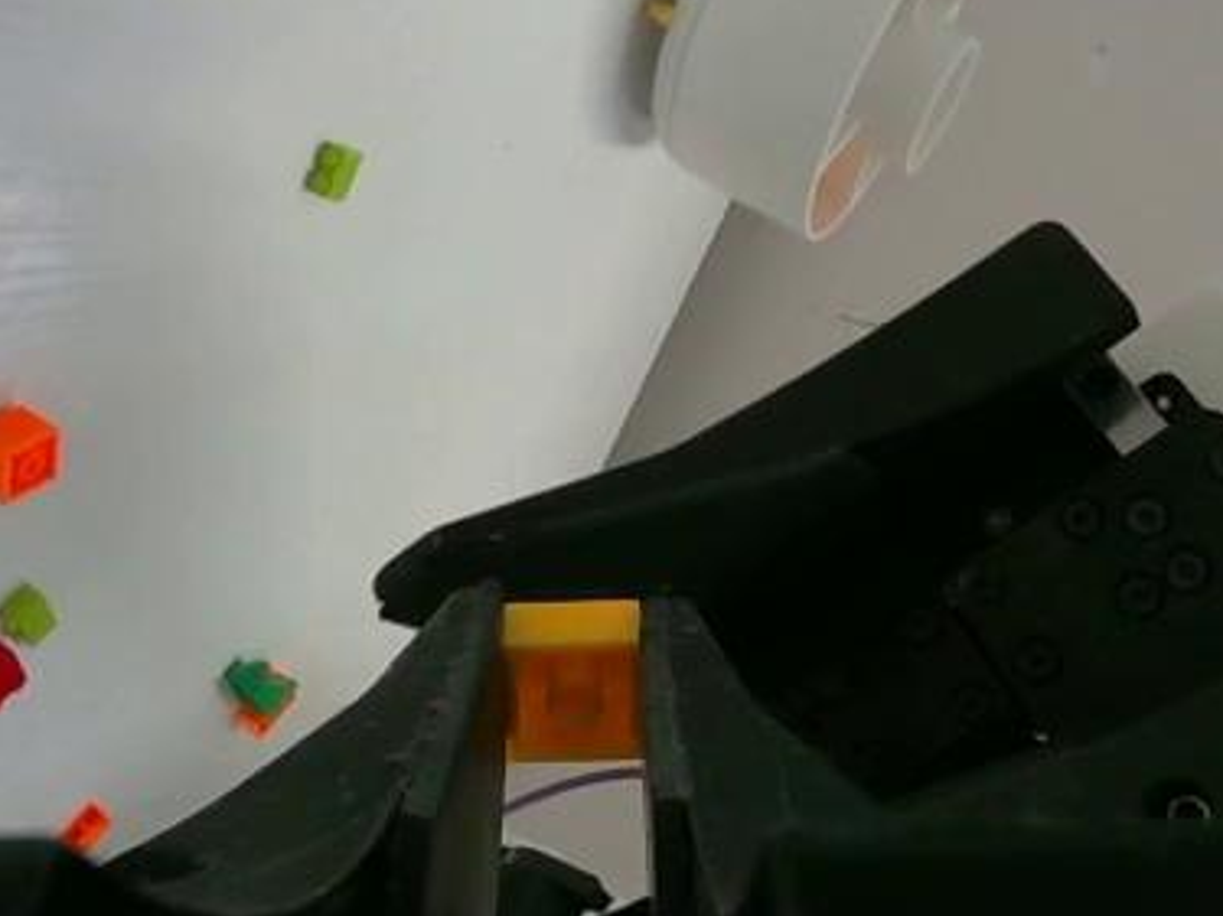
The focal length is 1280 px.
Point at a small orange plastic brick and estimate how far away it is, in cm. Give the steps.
Position in the image: (575, 695)
Endpoints: (570, 604), (574, 761)
Apparent size = sqrt((574 - 570)^2 + (761 - 604)^2) = 157 px
Real size ≈ 1.8 cm
Depth = focal length * real size / apparent size = 1280 * 1.8 / 157 = 14.7 cm
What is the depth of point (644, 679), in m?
0.113
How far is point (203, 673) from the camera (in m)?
0.476
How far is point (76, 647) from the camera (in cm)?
38.8
